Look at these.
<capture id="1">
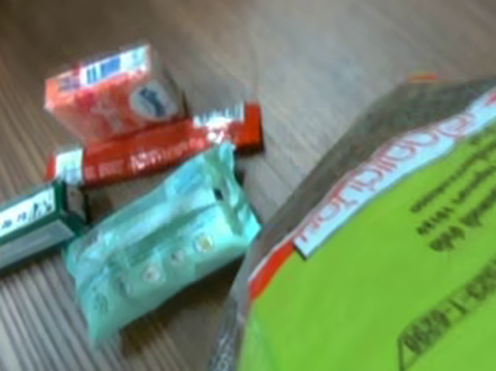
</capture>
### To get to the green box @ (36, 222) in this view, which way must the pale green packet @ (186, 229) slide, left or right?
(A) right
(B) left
(B)

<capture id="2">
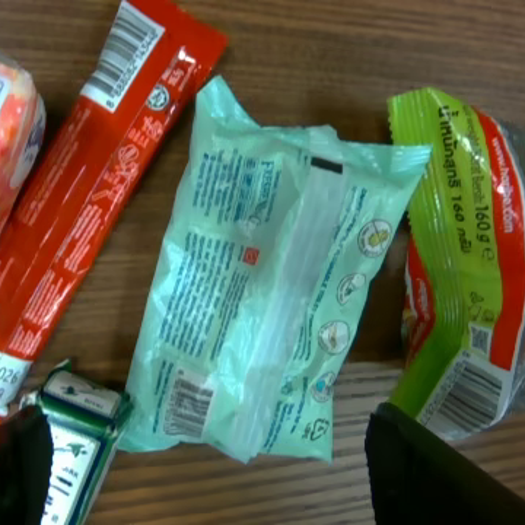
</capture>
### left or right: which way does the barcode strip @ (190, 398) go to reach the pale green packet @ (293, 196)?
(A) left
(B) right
(B)

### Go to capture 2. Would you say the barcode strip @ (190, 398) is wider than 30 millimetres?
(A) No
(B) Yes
(A)

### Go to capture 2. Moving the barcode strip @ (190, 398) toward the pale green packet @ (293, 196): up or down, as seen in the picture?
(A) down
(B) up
(B)

